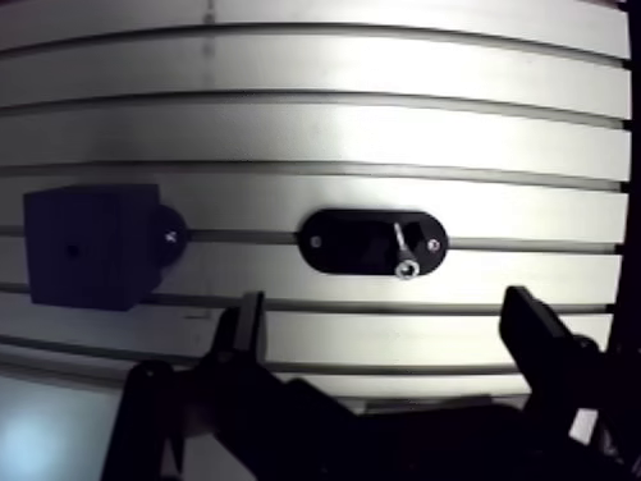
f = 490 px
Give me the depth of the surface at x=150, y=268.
about 32.4 centimeters

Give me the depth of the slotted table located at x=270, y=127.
about 33.4 centimeters

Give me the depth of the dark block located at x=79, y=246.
about 28.0 centimeters

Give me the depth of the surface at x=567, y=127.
about 33.0 centimeters

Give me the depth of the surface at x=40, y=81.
about 32.8 centimeters

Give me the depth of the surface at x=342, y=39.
about 32.2 centimeters

